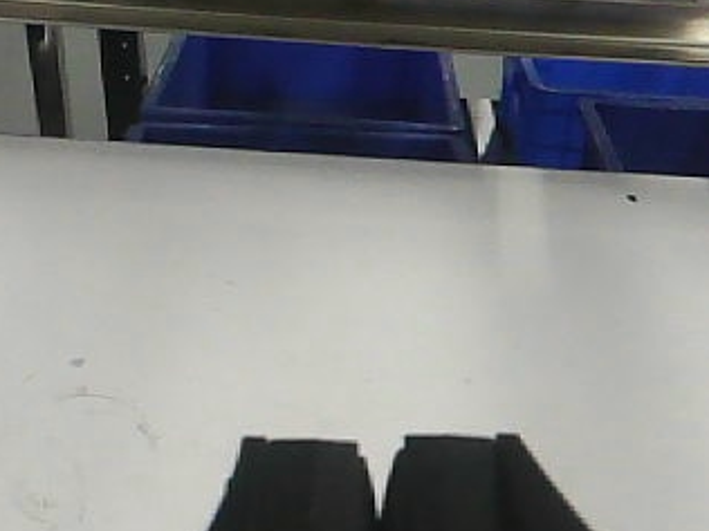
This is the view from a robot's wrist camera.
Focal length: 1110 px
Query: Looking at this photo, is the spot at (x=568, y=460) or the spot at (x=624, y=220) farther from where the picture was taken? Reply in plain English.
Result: The spot at (x=624, y=220), I'd say.
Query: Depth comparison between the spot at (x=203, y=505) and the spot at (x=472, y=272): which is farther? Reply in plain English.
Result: It's the spot at (x=472, y=272).
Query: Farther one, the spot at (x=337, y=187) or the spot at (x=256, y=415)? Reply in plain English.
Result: The spot at (x=337, y=187) lies farther out.
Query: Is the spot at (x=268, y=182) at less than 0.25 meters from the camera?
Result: No
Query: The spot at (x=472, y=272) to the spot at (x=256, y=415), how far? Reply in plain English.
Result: Estimated: 0.135 meters.
